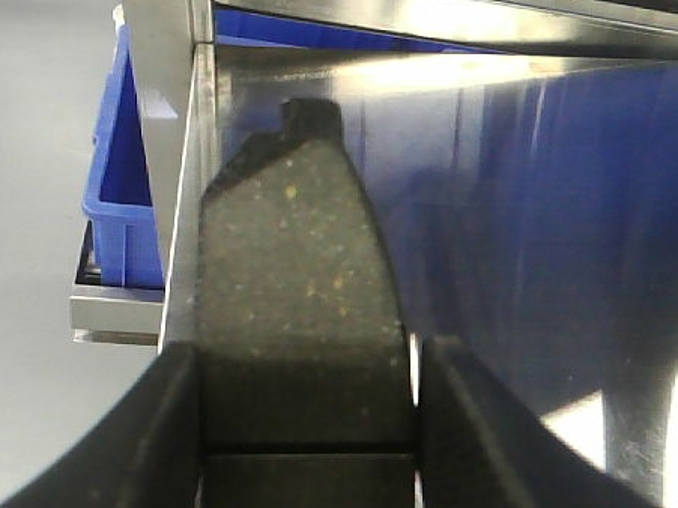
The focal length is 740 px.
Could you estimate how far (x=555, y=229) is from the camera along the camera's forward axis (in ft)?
1.542

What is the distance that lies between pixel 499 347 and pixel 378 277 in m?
0.312

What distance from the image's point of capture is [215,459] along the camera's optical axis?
11.1 centimetres

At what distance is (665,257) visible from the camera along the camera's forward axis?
18.26 inches

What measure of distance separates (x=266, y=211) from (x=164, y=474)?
4.6 cm

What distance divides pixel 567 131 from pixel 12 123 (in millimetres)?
1380

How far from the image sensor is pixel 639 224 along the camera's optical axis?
479 millimetres

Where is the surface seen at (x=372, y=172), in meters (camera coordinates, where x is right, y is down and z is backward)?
(0.022, -0.054, -0.487)

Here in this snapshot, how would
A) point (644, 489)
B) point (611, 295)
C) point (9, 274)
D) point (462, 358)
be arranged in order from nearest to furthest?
point (462, 358), point (644, 489), point (611, 295), point (9, 274)

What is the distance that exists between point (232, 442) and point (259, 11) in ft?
1.642

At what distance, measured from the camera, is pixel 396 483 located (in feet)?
0.366

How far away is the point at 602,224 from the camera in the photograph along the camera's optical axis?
47.6cm

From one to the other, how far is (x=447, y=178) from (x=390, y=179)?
0.038 meters

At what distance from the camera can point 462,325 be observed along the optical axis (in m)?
0.417

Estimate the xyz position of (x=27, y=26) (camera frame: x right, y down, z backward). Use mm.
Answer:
(-777, -569, -1800)

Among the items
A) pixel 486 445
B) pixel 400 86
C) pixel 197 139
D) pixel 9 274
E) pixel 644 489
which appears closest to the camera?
pixel 486 445

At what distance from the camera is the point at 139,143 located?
3.173ft

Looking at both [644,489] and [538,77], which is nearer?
[644,489]

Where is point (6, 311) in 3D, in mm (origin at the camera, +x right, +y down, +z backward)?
(-583, 101, -1297)

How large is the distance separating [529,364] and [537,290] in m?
0.051

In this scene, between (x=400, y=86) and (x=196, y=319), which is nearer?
(x=196, y=319)

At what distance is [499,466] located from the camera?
83mm

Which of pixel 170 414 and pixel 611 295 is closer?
pixel 170 414
